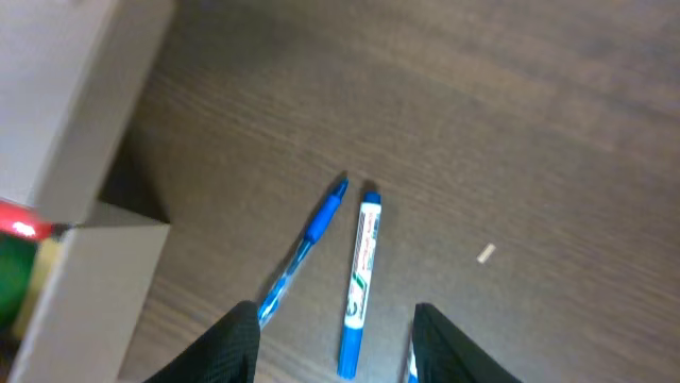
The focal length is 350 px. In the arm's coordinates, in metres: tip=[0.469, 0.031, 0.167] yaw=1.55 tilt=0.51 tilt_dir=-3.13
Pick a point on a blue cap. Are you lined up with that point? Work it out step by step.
Blue cap: pixel (347, 360)
Where the gripper would land: (341, 253)
Error right in the picture ≈ 0.006 m
Error up in the picture ≈ -0.077 m
Picture right, in the arm's axes = (cos(yaw), sin(yaw)) = (cos(1.55), sin(1.55)) = (0.021, 1.000)
Picture up, in the arm's axes = (-sin(yaw), cos(yaw)) = (-1.000, 0.021)
Move = error right × picture right + error up × picture up = 0.006 × (0.021, 1.000) + (-0.077) × (-1.000, 0.021) = (0.077, 0.004) m
Goal = tip + move = (0.469, 0.031) + (0.077, 0.004) = (0.546, 0.035) m
Length of the move = √(0.077² + 0.004²) = 0.077 m
Lined up (within 0.02 m)? 0.077 ≥ 0.02, so no
